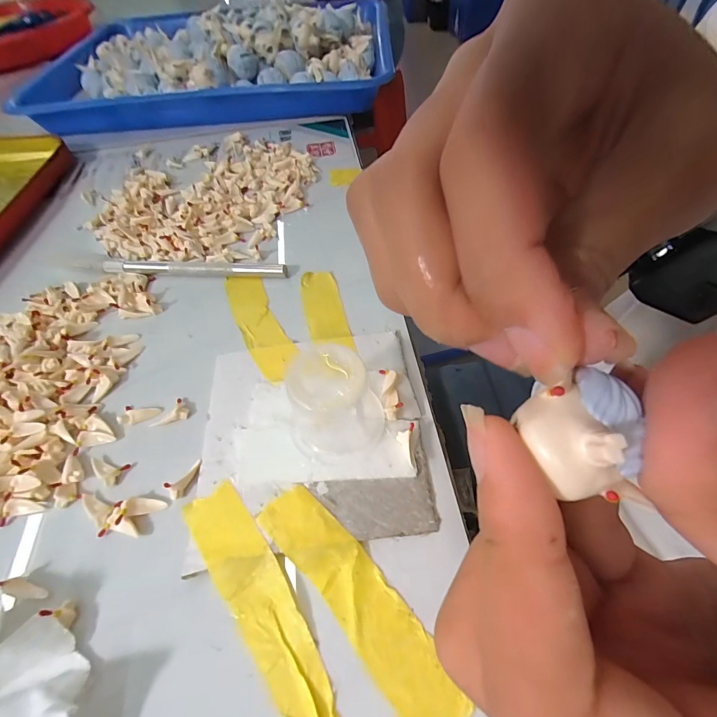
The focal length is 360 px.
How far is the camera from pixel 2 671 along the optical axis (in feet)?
0.37

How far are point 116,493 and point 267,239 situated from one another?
6.28 inches

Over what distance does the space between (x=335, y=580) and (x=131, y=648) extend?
0.222 feet

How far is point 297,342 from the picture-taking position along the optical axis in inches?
7.22

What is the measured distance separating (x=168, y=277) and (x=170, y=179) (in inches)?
4.59

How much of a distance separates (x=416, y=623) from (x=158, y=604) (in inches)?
3.41

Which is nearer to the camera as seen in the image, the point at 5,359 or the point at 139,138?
the point at 5,359

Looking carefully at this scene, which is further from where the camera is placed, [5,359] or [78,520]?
[5,359]

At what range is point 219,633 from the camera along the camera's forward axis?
0.12 m

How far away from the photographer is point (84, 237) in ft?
0.82

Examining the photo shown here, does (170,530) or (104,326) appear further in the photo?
(104,326)

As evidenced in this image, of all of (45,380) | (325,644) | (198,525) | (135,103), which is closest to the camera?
(325,644)

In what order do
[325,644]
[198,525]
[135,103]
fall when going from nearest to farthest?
[325,644], [198,525], [135,103]

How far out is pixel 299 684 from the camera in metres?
0.11

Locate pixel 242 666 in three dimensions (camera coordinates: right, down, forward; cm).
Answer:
(-3.5, 9.6, 11.5)

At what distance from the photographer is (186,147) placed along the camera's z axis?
0.31 meters

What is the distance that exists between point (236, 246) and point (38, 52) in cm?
47.2

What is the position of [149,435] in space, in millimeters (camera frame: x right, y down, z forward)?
(-90, 34, 162)

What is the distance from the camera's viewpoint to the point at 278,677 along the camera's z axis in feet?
0.37

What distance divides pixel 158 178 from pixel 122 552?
254 millimetres

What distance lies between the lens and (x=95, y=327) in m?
0.20

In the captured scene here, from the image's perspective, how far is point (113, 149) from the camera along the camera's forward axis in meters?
0.32

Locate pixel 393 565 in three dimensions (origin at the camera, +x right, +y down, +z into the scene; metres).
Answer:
(0.013, 0.072, 0.125)
